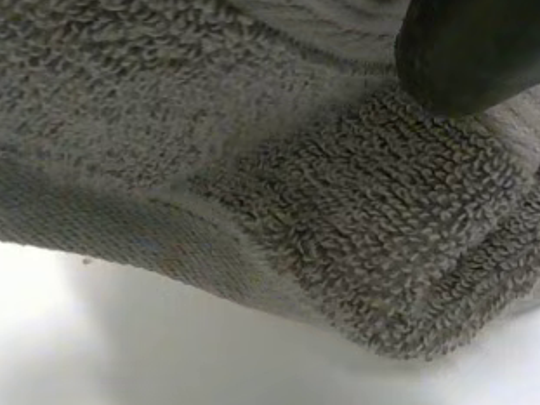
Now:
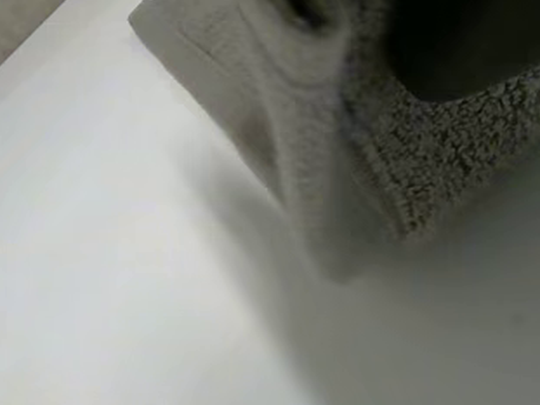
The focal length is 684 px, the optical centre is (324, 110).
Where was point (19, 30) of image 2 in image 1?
out of view
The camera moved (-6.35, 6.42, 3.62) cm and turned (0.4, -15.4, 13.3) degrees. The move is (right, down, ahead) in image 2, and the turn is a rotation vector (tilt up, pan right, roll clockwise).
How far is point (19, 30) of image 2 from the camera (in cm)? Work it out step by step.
Match in image 1: out of view, so can't triangulate
Depth ≈ 63.7 cm
